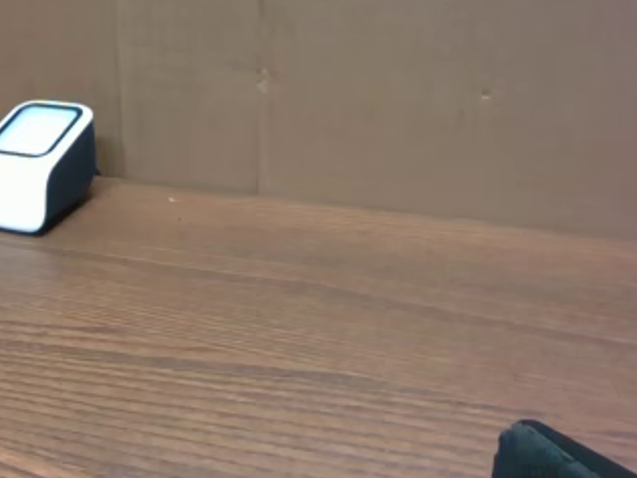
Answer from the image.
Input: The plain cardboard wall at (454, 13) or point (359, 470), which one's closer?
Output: I'd say point (359, 470).
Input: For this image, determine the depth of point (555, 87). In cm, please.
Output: Its depth is about 57.3 centimetres.
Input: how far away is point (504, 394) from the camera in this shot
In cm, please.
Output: Roughly 41.7 centimetres from the viewpoint.
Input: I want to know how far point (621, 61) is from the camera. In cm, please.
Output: That's 55.7 centimetres.
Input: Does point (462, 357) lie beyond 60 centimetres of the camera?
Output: no
